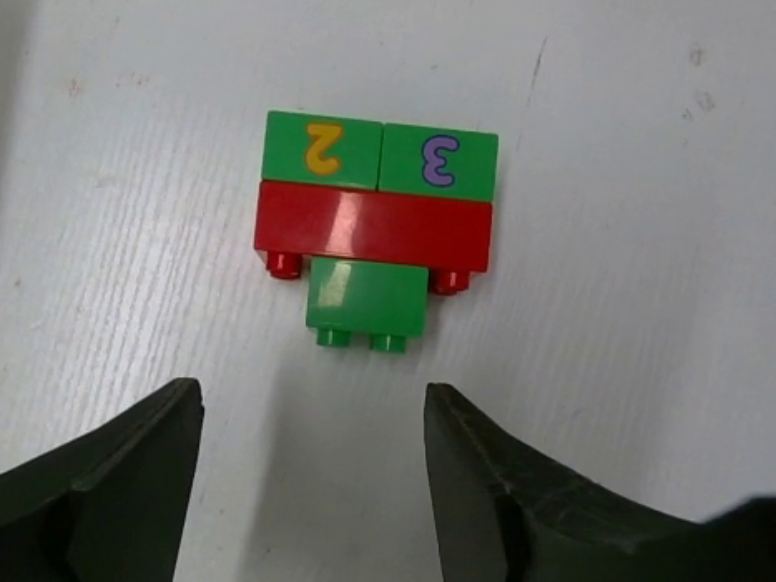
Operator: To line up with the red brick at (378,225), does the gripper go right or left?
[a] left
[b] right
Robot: [b] right
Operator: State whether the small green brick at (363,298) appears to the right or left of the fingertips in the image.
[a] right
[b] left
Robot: [a] right
